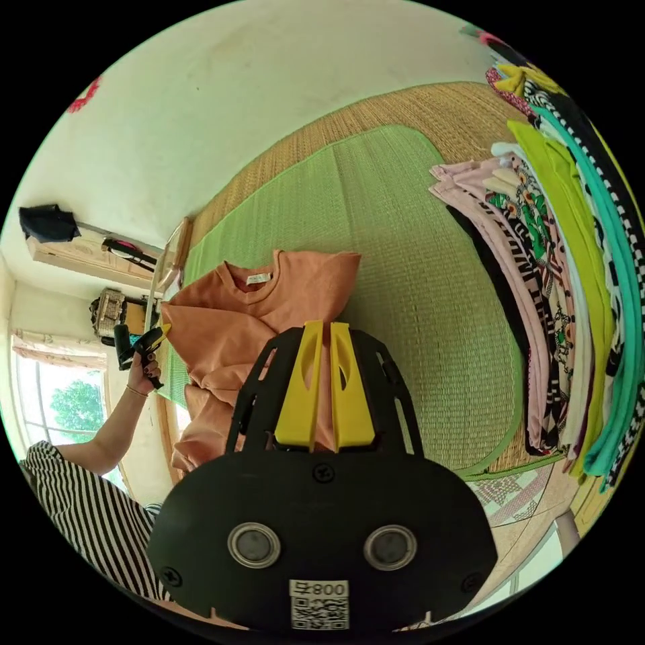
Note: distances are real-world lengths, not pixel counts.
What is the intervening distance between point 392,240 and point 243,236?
44.9 centimetres

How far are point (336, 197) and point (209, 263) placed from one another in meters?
0.538

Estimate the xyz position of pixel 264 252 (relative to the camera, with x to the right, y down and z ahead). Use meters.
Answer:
(-0.155, -0.184, 0.435)

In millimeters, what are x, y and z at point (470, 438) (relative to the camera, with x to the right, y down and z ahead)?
(189, 145, 175)

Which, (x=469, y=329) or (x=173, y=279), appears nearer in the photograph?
(x=469, y=329)

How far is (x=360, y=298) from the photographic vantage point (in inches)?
11.31

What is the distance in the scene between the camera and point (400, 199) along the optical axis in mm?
270

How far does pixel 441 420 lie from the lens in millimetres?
201

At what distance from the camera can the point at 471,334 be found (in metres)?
0.201

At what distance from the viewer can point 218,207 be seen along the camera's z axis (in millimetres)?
671

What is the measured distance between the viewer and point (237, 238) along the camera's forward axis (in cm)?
52.1

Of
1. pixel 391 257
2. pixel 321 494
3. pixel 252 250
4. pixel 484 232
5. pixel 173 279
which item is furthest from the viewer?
pixel 173 279

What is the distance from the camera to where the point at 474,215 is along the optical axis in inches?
7.09

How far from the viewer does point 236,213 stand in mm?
557

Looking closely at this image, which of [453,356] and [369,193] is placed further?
[369,193]

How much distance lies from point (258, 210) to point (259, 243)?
5.38 inches

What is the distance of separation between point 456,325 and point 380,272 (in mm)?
136

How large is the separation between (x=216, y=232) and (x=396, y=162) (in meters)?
0.682

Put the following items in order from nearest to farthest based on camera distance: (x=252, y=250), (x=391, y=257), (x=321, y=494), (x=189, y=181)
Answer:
(x=321, y=494) → (x=391, y=257) → (x=252, y=250) → (x=189, y=181)

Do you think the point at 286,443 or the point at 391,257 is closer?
the point at 286,443

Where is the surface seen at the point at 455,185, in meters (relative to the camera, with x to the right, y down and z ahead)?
(0.209, -0.227, 0.207)

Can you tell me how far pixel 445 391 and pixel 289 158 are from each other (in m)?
0.730

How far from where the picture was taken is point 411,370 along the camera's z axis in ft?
0.772
